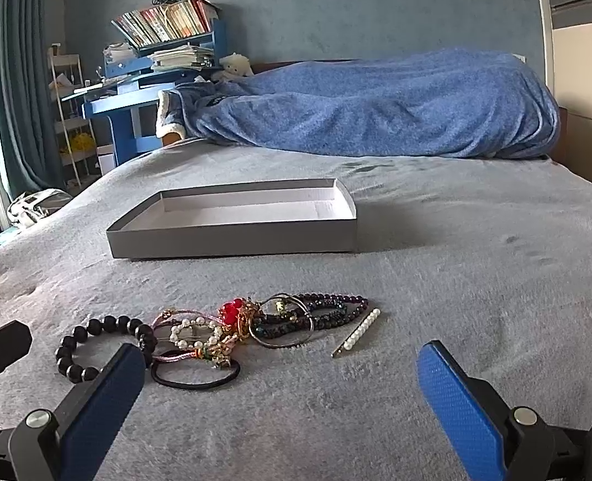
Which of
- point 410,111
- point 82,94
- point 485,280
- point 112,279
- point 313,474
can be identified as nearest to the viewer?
point 313,474

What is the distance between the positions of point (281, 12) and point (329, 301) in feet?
6.175

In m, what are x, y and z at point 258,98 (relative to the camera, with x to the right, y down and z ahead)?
(-0.129, -0.514, 1.147)

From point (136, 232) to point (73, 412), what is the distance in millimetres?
324

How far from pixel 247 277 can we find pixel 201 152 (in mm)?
803

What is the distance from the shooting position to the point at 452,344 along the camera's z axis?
22.3cm

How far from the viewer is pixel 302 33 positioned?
1641 millimetres

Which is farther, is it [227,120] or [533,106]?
[227,120]

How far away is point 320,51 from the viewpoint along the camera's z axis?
166.9 centimetres

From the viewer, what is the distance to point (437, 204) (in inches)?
20.38

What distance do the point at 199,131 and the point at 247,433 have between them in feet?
3.655

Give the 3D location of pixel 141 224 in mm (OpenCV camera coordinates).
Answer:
(-222, -25, 454)

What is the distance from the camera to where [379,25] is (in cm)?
155.5

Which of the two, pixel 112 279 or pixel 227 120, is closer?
pixel 112 279

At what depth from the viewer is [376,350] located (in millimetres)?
226

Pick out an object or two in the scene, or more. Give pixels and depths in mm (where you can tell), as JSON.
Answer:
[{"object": "red bead charm", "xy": [234, 312], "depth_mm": 250}, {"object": "dark bead strand", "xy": [327, 306]}, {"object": "shallow grey box", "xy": [238, 240], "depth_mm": 356}, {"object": "black hair tie", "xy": [194, 378]}, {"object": "pearl hair pin", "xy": [357, 331], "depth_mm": 244}, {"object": "blue blanket", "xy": [365, 111], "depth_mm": 1010}]

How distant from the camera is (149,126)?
2011mm

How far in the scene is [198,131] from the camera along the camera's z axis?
1115 millimetres
